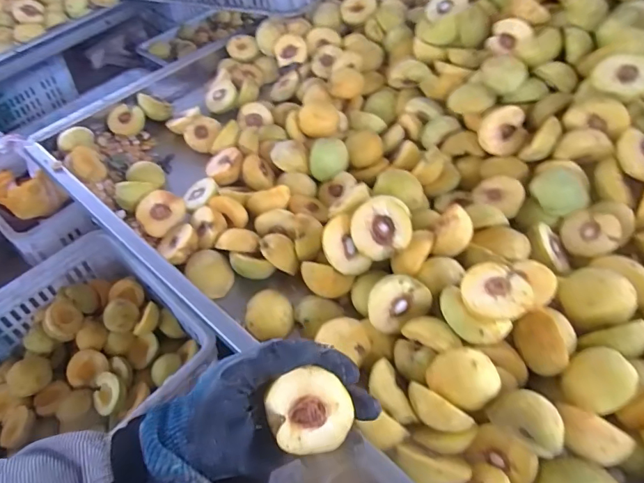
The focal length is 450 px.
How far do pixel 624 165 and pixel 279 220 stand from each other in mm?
396

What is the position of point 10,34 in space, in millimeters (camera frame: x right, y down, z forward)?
(-703, -468, 965)

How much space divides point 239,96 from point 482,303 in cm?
54.9

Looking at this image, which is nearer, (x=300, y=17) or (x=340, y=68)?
(x=340, y=68)

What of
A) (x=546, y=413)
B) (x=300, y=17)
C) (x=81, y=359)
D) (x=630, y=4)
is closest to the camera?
(x=546, y=413)

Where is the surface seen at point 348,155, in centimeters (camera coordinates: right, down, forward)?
(3.5, -11.9, 63.4)

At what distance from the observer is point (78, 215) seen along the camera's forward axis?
2.739ft

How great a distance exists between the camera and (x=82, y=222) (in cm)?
84.5

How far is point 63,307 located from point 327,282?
48.7cm

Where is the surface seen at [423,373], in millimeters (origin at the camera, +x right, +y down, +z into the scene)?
(92, 121, 426)

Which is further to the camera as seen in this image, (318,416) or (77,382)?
(77,382)

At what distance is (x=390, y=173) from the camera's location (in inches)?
23.21

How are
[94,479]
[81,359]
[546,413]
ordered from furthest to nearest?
[81,359]
[546,413]
[94,479]

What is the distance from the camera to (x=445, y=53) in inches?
27.09

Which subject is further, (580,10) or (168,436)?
(580,10)

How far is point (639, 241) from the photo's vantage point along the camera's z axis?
515mm

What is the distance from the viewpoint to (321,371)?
324 mm

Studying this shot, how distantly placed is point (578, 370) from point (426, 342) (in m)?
0.125

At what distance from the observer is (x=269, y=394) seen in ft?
1.037

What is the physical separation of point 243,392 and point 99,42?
1533 mm

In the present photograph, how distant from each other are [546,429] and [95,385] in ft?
2.017

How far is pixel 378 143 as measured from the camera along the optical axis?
66.2 centimetres

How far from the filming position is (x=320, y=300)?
51.7cm
